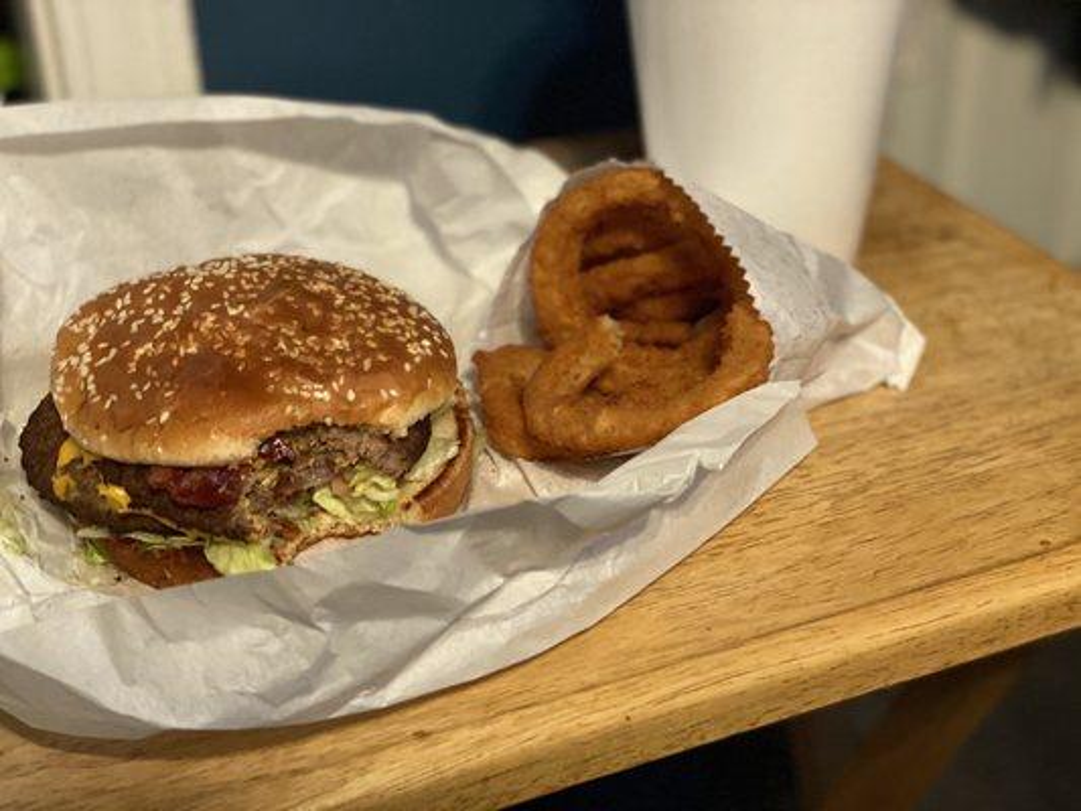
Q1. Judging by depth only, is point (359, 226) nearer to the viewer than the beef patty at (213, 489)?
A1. no

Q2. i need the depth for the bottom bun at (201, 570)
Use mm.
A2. roughly 549 mm

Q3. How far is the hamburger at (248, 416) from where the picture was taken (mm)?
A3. roughly 541 mm

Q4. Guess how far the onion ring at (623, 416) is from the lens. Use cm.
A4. roughly 58.4 cm

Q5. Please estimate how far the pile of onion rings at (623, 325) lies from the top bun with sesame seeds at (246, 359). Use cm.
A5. roughly 14.9 cm

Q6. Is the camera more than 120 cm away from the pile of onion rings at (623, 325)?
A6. no

